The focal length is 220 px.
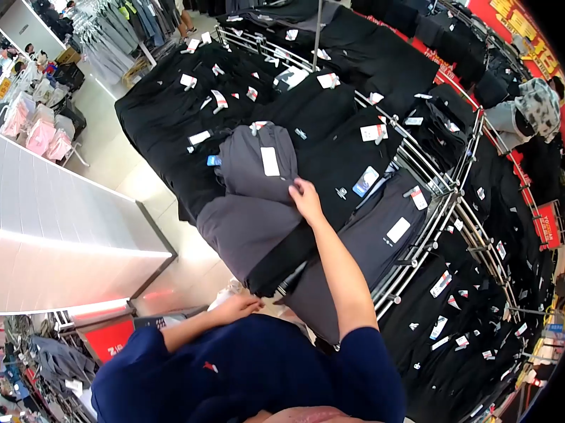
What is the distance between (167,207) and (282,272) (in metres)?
1.356

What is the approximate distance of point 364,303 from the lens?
399 mm

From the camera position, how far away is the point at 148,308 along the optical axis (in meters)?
1.306

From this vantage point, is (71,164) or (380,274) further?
(71,164)

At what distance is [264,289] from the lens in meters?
0.598

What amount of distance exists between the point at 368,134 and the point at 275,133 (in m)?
0.316

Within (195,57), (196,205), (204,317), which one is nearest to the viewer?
(204,317)

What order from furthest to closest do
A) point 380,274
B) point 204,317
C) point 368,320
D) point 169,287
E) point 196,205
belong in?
point 169,287
point 380,274
point 196,205
point 204,317
point 368,320

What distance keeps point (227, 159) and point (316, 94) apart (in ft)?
1.269

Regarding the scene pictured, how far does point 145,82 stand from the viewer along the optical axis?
0.797 metres

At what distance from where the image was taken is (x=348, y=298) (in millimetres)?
416

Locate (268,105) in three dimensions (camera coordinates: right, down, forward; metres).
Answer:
(-0.046, -0.395, 0.742)

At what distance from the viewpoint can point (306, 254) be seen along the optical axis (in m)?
0.714

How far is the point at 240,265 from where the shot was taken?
62.8 centimetres

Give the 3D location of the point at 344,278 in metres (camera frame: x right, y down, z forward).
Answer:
(0.137, 0.144, 0.448)

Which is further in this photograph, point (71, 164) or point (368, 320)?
point (71, 164)

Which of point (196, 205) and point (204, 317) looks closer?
point (204, 317)

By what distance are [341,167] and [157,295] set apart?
4.958 feet

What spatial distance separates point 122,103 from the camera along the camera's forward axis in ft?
2.475

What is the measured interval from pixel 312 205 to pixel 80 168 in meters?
2.430

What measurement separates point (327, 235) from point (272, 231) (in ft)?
0.663

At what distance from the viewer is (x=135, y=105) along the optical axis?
2.503 ft

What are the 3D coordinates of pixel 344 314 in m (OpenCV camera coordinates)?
(0.132, 0.211, 0.402)
